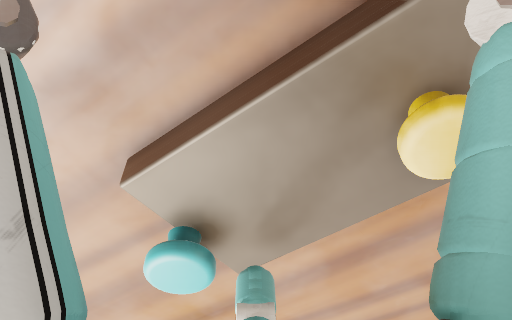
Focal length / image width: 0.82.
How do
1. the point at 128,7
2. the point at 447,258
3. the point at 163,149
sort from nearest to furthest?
the point at 447,258 → the point at 128,7 → the point at 163,149

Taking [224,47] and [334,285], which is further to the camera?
[334,285]

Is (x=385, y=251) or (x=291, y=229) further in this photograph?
(x=385, y=251)

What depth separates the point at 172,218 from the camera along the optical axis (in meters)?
0.207

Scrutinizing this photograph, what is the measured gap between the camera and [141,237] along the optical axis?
0.248m

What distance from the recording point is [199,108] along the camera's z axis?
0.618 ft

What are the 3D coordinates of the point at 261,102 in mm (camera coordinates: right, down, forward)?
(2, -22, 163)

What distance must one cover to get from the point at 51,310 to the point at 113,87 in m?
0.150

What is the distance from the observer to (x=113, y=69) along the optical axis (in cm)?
17.5

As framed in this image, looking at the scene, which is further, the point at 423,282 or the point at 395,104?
the point at 423,282

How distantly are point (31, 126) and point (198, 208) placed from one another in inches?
5.95

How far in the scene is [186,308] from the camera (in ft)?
0.987

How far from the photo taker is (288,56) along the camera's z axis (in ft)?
0.548

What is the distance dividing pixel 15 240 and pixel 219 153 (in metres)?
0.136

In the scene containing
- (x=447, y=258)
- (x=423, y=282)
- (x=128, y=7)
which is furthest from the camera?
(x=423, y=282)

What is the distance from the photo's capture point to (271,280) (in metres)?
0.195

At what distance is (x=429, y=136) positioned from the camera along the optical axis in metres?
0.144

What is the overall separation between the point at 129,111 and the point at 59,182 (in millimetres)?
62

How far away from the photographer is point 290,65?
6.35 inches

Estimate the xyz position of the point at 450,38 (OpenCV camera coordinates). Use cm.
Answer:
(6.7, -4.2, 14.6)

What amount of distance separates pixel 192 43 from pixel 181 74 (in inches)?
0.59

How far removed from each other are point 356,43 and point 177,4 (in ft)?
0.220

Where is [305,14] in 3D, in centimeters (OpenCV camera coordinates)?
(1.9, -5.5, 16.1)
